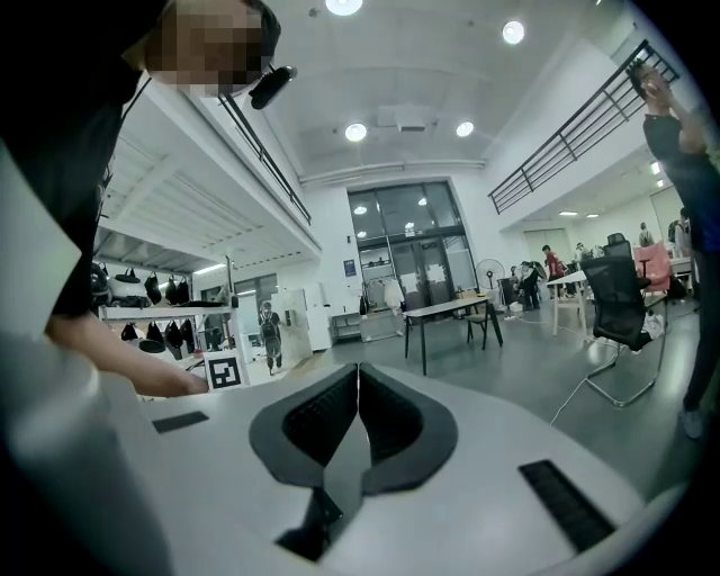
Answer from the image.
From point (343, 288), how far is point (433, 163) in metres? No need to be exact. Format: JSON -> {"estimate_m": 4.8}
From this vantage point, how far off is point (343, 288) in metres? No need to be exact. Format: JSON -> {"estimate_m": 4.4}
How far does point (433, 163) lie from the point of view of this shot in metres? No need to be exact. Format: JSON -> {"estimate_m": 4.5}
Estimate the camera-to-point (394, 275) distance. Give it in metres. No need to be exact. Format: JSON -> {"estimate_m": 4.7}
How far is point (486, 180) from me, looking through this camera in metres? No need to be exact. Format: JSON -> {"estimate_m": 4.5}
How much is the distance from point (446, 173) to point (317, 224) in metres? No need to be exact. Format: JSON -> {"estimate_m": 4.5}
